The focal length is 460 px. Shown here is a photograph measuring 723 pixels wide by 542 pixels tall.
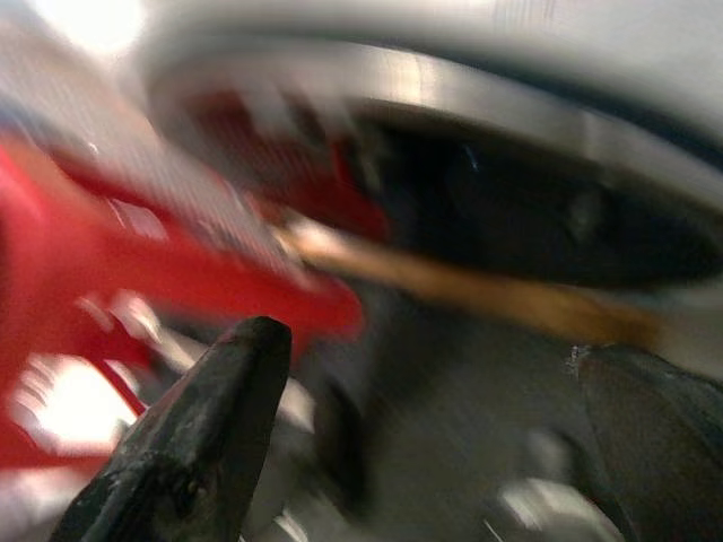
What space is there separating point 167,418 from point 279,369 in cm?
2.9

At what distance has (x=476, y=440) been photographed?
59.0 centimetres

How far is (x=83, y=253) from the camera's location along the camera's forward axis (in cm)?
30.9

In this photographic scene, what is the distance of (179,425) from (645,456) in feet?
0.246

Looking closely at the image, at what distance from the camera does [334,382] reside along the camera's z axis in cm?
67.2

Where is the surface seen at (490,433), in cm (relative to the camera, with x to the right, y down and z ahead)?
(16.5, 21.3, 58.5)

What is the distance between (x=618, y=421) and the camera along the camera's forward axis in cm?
8.5

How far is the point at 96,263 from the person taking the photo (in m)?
0.312

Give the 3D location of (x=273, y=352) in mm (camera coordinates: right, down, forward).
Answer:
(-16, 15, 82)

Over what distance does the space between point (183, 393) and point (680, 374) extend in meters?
0.079

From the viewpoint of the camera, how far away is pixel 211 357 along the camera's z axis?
7.1cm

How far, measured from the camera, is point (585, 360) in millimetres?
94

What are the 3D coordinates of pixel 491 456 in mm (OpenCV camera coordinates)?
(163, 238, 573)

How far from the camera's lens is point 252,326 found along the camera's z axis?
0.272 ft

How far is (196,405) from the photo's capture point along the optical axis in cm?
6.2

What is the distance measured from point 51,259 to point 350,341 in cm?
43.7
